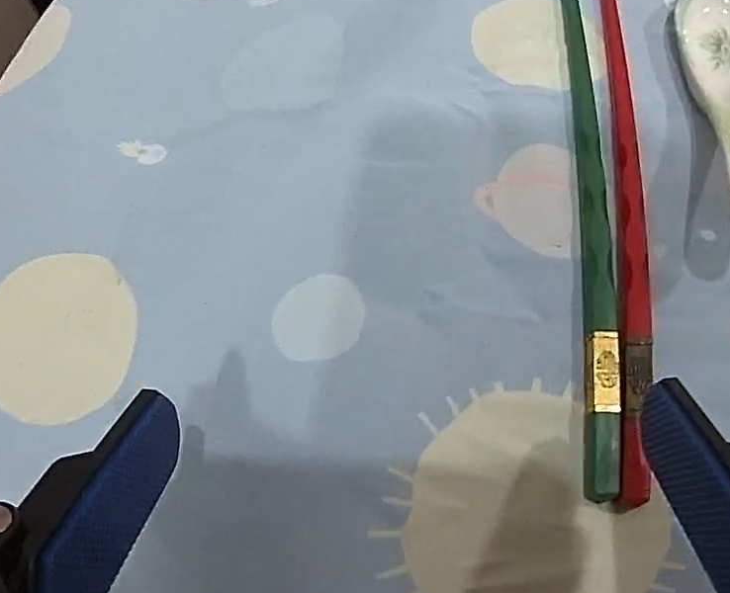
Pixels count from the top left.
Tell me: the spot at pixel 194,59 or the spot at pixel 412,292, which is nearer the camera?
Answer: The spot at pixel 412,292, I think.
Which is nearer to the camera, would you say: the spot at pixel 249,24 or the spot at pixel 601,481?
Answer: The spot at pixel 601,481 is nearer the lens.
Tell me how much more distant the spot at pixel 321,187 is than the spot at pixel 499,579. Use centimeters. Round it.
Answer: The spot at pixel 321,187 is 5cm farther back.
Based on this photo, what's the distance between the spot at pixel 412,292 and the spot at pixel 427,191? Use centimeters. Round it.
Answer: ~3cm
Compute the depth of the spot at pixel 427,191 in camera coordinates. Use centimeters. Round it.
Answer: The camera is 16cm from the spot at pixel 427,191.
